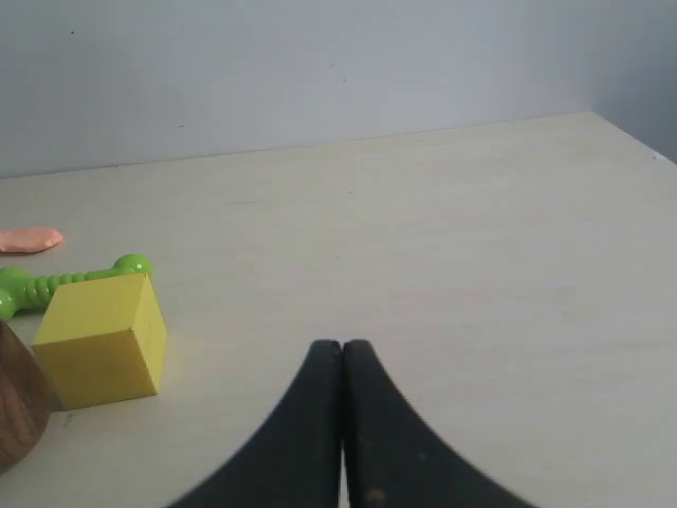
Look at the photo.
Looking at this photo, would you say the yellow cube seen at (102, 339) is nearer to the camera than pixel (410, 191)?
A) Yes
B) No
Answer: A)
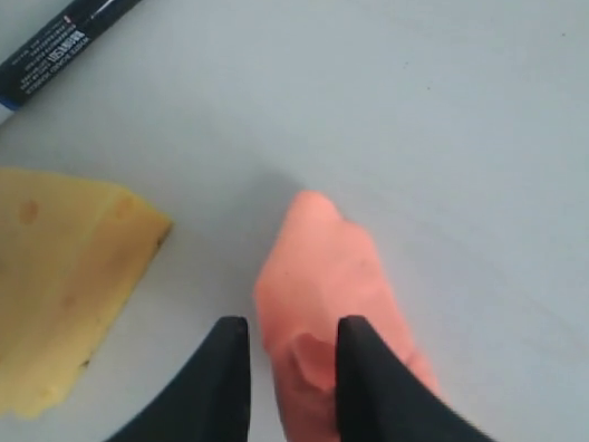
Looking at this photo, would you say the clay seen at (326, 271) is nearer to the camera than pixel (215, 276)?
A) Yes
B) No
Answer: A)
